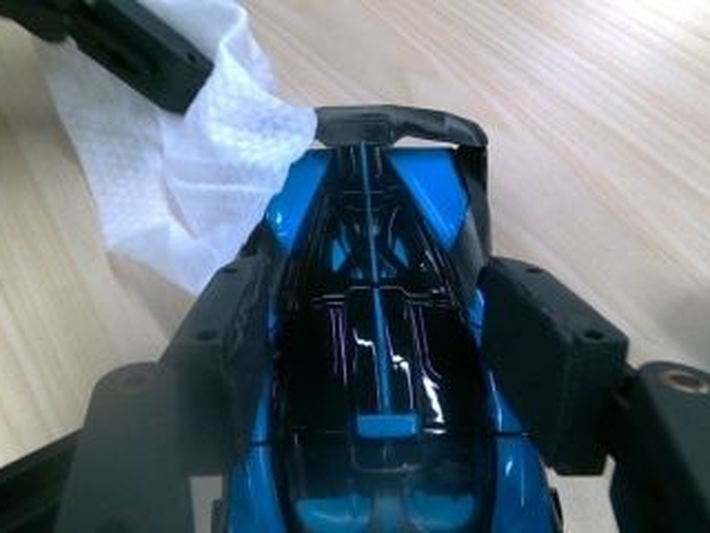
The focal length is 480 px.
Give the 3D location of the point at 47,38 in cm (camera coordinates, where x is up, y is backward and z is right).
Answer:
(6.3, -12.8, -8.4)

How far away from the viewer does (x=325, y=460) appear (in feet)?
0.261

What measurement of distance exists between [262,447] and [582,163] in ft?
0.485

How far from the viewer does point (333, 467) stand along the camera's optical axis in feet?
0.259

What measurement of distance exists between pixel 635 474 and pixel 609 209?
119 mm

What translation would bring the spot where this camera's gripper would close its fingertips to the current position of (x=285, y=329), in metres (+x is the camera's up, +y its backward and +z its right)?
(-0.006, 0.022, -0.017)

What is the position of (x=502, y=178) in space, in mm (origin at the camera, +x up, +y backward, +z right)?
(30, -168, 51)

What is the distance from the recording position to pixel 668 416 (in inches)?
2.27

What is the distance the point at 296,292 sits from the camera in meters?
0.094

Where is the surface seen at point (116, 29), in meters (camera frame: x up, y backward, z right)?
(0.067, -0.134, -0.068)

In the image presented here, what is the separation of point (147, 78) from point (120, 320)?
0.238ft

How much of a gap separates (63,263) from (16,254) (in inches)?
0.64

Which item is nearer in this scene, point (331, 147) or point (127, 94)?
point (331, 147)

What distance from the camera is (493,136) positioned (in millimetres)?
179

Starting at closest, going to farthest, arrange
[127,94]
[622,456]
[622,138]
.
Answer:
[622,456]
[127,94]
[622,138]

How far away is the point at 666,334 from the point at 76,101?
194 millimetres

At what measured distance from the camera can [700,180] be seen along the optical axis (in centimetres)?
16.9

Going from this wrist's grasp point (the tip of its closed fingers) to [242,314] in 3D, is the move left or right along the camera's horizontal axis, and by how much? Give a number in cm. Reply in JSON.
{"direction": "left", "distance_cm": 2.2}

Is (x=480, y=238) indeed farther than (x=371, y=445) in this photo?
Yes

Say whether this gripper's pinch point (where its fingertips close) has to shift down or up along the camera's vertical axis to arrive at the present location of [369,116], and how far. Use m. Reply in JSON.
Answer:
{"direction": "up", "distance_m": 0.045}

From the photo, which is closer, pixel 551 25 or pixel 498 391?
pixel 498 391

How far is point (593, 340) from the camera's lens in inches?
2.60

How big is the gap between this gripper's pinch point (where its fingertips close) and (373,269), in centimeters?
1.9

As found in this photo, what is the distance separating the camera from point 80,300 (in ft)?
0.456

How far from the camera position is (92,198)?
159 mm

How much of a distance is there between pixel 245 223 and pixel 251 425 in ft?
0.175

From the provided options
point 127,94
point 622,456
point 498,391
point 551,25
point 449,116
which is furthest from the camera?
point 551,25
